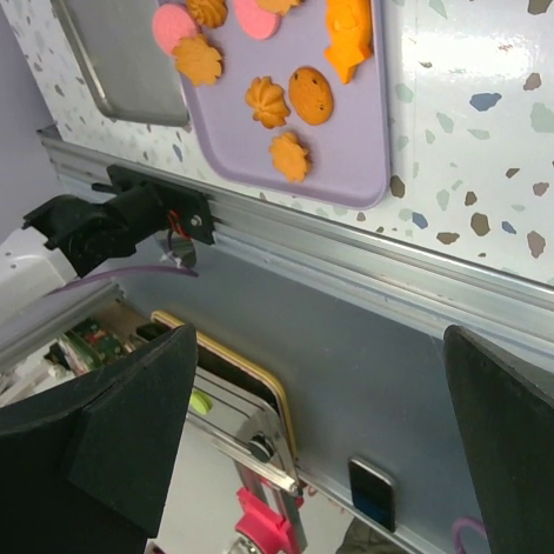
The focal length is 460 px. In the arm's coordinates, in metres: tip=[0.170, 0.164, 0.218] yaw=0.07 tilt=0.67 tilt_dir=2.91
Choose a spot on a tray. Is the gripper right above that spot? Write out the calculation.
Tray: pixel (349, 151)
Spot straight below the gripper: (534, 130)
Offset right in the image ~ -0.133 m
Offset up in the image ~ -0.049 m
Image right, in the arm's axes = (cos(yaw), sin(yaw)) = (cos(0.07), sin(0.07)) = (0.998, 0.070)
Image up, in the arm's axes = (-sin(yaw), cos(yaw)) = (-0.070, 0.998)
Move = offset right * image right + offset up * image up = -0.133 * (0.998, 0.070) + (-0.049) * (-0.070, 0.998) = (-0.129, -0.058) m
Goal = tip + move = (0.170, 0.164) + (-0.129, -0.058) = (0.041, 0.106) m
Distance to move = sqrt((-0.129)**2 + (-0.058)**2) = 0.141 m
Lined up (within 0.02 m)? 0.141 >= 0.02, so no
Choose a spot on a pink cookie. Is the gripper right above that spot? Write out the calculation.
Pink cookie: pixel (174, 25)
Spot straight below the gripper: (534, 130)
Offset right in the image ~ -0.305 m
Offset up in the image ~ 0.026 m
Image right, in the arm's axes = (cos(yaw), sin(yaw)) = (cos(0.07), sin(0.07)) = (0.998, 0.070)
Image up, in the arm's axes = (-sin(yaw), cos(yaw)) = (-0.070, 0.998)
Move = offset right * image right + offset up * image up = -0.305 * (0.998, 0.070) + 0.026 * (-0.070, 0.998) = (-0.306, 0.005) m
Goal = tip + move = (0.170, 0.164) + (-0.306, 0.005) = (-0.136, 0.169) m
Distance to move = sqrt((-0.306)**2 + 0.005**2) = 0.306 m
Lined up (within 0.02 m)? 0.306 >= 0.02, so no
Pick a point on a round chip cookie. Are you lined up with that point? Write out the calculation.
Round chip cookie: pixel (309, 94)
Spot straight below the gripper: (534, 130)
Offset right in the image ~ -0.165 m
Offset up in the image ~ -0.007 m (measured parallel to the ground, though from here the point appears above the landing spot)
Image right, in the arm's axes = (cos(yaw), sin(yaw)) = (cos(0.07), sin(0.07)) = (0.998, 0.070)
Image up, in the arm's axes = (-sin(yaw), cos(yaw)) = (-0.070, 0.998)
Move = offset right * image right + offset up * image up = -0.165 * (0.998, 0.070) + (-0.007) * (-0.070, 0.998) = (-0.164, -0.019) m
Goal = tip + move = (0.170, 0.164) + (-0.164, -0.019) = (0.006, 0.145) m
Distance to move = sqrt((-0.164)**2 + (-0.019)**2) = 0.165 m
Lined up (within 0.02 m)? 0.165 >= 0.02, so no
